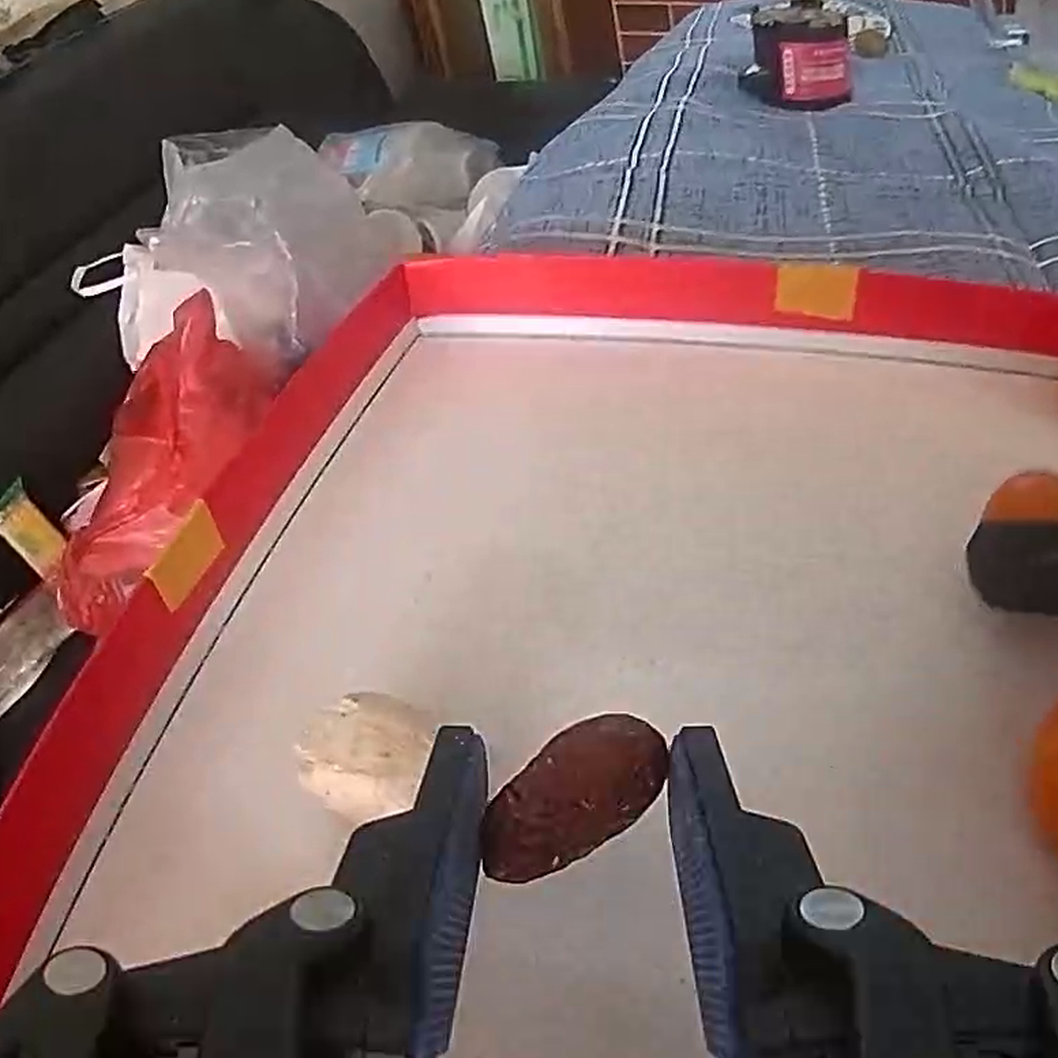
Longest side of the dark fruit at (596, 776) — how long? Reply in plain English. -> In the real world, the longest dimension of the dark fruit at (596, 776) is about 3.1 cm.
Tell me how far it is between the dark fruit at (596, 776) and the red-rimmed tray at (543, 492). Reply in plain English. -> Measured point to point, the dark fruit at (596, 776) and the red-rimmed tray at (543, 492) are 10.9 cm apart.
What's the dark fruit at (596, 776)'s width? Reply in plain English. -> Width-wise, the dark fruit at (596, 776) comes in at 1.6 cm.
